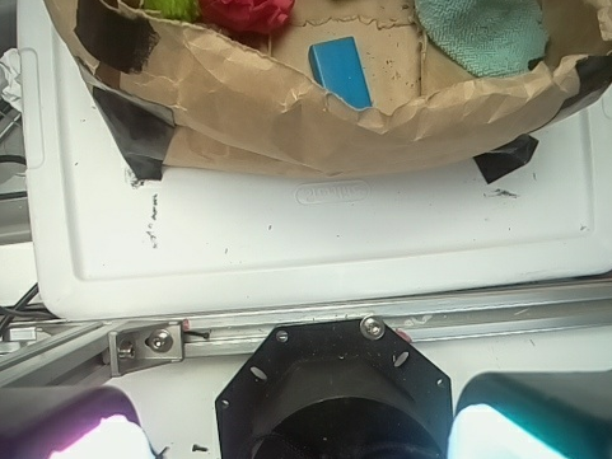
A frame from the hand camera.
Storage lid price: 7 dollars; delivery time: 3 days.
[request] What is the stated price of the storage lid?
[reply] The stated price of the storage lid is 7 dollars.
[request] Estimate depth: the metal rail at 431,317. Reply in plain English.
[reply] I'd say 28.2 cm.
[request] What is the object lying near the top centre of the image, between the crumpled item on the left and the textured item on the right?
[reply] It is a blue rectangular block.
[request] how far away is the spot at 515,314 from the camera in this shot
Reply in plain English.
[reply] Maybe 28.7 cm.
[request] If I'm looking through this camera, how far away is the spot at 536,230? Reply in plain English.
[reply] It's 28.5 cm away.
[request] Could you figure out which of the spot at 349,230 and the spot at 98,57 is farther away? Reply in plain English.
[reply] The spot at 349,230, I'd say.
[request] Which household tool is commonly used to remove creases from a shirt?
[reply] A clothes iron
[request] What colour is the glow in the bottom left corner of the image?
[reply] The glow in the bottom left corner is pinkish purple.
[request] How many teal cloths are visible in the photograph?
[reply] One teal cloth is visible.
